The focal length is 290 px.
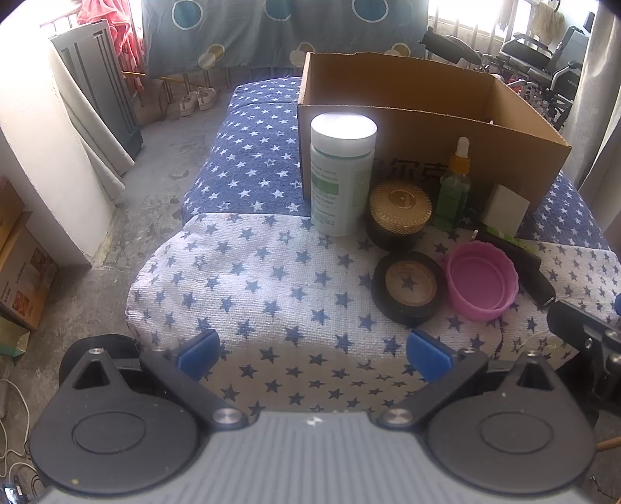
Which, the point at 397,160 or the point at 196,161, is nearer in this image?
the point at 397,160

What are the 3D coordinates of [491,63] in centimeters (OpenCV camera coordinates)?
(95.9, -106.6, 104.3)

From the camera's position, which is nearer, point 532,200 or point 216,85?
point 532,200

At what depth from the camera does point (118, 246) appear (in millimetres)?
919

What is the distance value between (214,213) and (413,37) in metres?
1.724

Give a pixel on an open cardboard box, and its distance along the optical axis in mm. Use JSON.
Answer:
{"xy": [426, 120], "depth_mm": 217}

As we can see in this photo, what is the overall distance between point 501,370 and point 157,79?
2205 mm

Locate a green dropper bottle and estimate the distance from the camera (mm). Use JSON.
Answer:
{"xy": [452, 186], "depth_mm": 244}

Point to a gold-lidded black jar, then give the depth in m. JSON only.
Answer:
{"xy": [399, 213], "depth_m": 0.236}

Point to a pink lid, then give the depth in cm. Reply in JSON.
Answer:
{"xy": [481, 285], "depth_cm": 23.3}

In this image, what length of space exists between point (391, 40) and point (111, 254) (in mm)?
1777

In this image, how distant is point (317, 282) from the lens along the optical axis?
247mm

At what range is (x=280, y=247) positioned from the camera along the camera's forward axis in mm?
269

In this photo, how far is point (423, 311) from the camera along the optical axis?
21.7 centimetres

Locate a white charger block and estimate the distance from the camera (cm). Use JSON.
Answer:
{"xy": [505, 209], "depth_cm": 25.3}

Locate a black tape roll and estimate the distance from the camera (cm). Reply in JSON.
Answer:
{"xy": [409, 287], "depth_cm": 23.3}

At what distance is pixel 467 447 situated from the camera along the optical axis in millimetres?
45

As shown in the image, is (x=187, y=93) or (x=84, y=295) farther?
(x=187, y=93)

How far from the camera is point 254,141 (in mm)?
380

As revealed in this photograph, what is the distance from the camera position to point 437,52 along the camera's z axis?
1.037 m

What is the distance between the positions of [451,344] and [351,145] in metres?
0.173

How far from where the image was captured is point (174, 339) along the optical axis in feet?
0.737

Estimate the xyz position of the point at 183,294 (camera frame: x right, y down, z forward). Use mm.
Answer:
(-113, 28, 237)
